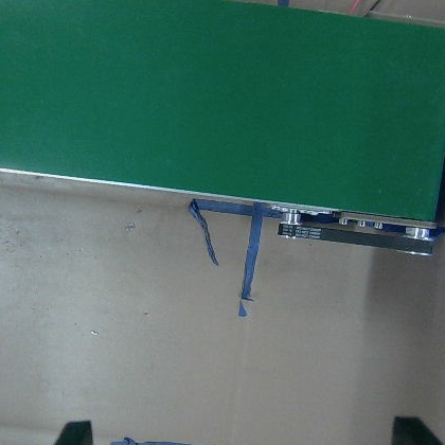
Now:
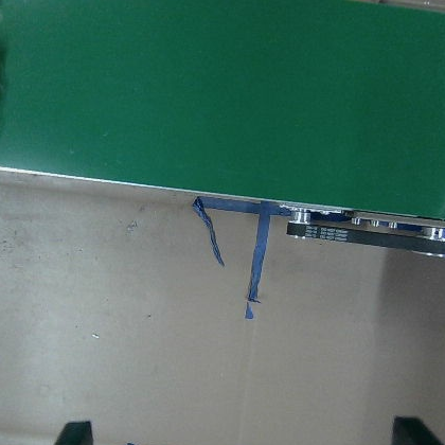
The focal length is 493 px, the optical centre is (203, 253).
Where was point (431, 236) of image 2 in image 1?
[415, 236]
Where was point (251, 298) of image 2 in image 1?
[244, 296]
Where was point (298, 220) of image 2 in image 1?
[289, 221]
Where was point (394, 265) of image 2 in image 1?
[380, 264]
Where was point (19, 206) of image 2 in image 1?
[21, 207]
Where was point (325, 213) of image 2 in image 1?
[314, 214]
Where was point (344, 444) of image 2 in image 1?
[334, 438]
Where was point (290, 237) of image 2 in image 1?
[281, 238]
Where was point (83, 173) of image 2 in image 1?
[84, 174]
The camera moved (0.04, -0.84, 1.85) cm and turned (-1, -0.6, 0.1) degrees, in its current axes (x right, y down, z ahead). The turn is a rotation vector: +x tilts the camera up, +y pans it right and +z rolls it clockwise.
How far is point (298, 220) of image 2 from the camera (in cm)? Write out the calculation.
Same point in image 1: (289, 221)
Lens distortion: small
Corrected for the turn = (289, 221) rotated by (1, 0.6, -0.1) degrees = (294, 212)
Disparity in y = 212 - 220 = -8 px, too small to triangulate
Estimated depth ~ 39.7 cm
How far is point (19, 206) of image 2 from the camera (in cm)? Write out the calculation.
Same point in image 1: (21, 207)
Lens distortion: small
Corrected for the turn = (21, 207) rotated by (1, 0.6, -0.1) degrees = (26, 199)
Disparity in x = 26 - 19 = 7 px, too small to triangulate
Estimated depth ~ 43.8 cm
